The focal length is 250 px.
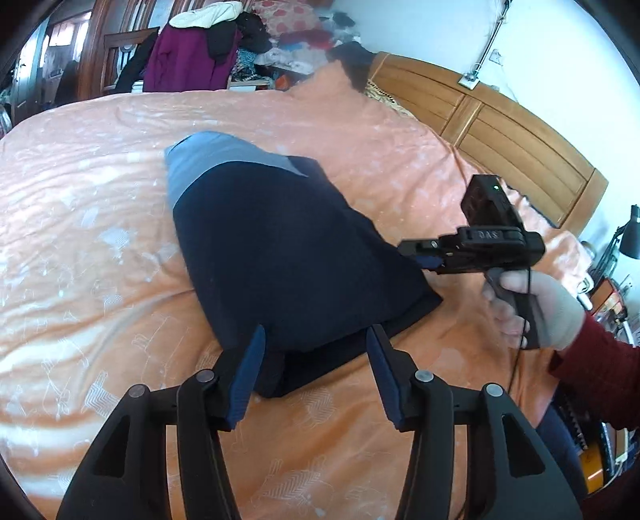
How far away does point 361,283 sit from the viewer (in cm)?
21.9

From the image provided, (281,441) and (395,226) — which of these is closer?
(281,441)

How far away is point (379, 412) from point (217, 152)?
36.9 cm

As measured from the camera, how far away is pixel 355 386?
0.538ft

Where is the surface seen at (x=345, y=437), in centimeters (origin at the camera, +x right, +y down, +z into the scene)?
(1.8, 11.3, 13.4)

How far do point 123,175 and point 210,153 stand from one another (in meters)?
0.140

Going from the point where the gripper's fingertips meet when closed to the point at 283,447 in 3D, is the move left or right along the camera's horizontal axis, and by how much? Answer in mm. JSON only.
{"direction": "left", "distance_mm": 22}

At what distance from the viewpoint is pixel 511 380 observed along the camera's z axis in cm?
20.5

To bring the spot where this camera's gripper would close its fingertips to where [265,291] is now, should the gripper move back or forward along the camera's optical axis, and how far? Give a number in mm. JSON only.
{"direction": "forward", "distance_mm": 53}

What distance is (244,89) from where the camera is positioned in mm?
1141

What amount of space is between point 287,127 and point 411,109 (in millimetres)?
928

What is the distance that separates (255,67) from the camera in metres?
1.167

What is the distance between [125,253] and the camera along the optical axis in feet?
0.577

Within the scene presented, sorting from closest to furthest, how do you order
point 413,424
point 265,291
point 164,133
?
1. point 413,424
2. point 265,291
3. point 164,133

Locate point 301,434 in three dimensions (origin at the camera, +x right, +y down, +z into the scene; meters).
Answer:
(-0.011, 0.107, 0.130)

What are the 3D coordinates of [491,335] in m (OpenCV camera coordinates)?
(0.230, 0.093, 0.259)

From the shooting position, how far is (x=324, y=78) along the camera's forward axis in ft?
3.590

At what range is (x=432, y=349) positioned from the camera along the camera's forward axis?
0.212 meters

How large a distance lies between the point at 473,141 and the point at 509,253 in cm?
105.3

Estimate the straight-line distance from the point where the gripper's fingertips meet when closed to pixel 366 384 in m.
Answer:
0.074

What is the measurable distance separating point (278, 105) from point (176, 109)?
1.399ft

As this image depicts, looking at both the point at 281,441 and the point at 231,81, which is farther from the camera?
the point at 231,81

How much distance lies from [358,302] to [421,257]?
10.5cm

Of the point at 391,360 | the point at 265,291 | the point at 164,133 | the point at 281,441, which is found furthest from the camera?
the point at 164,133

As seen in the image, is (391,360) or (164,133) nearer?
(391,360)

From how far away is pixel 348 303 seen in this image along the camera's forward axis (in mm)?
204

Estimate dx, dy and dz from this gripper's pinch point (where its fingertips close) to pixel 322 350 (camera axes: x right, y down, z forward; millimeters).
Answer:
(3, 29, 49)
